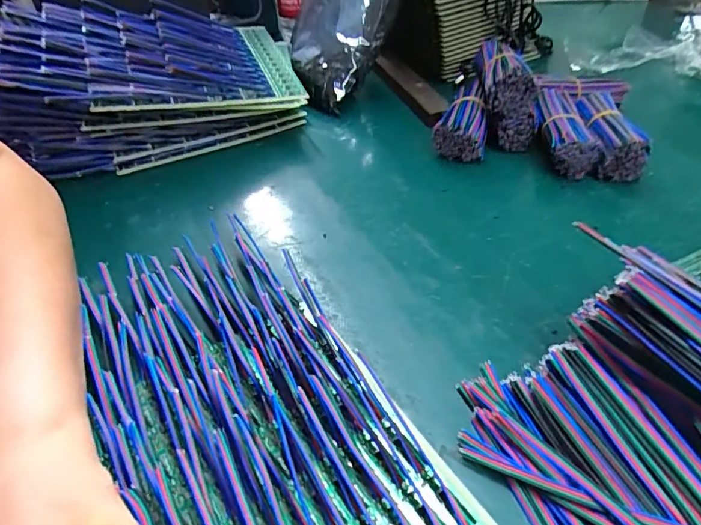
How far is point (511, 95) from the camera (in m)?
0.422
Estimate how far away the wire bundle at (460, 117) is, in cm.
44.2
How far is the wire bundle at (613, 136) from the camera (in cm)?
42.4
